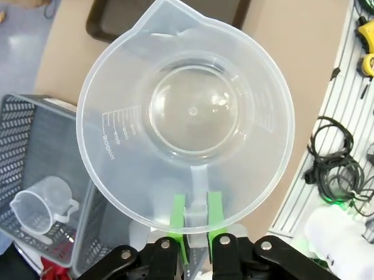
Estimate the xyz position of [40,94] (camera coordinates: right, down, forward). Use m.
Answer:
(-0.325, -0.102, 0.503)

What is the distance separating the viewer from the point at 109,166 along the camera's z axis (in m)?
0.129

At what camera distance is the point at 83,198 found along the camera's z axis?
1.756 feet

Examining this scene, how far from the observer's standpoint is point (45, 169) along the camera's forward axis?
1.734ft

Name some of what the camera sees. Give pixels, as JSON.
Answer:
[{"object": "clear measuring beaker", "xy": [188, 108]}]

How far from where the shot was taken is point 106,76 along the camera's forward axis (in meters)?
0.117

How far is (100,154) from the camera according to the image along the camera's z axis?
126mm

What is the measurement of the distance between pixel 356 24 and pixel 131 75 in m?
0.731

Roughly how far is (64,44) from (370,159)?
2.766 ft

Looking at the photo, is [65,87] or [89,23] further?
[65,87]

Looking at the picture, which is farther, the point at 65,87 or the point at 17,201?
the point at 65,87

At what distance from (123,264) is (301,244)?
739 mm

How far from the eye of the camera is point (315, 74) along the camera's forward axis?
0.477 meters

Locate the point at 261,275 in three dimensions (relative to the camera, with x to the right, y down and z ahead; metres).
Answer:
(0.033, 0.058, 0.098)

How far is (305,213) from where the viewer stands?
0.679 meters

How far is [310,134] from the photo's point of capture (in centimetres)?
50.2

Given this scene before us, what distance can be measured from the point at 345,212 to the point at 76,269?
2.246ft

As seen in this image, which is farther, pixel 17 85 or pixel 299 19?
pixel 17 85
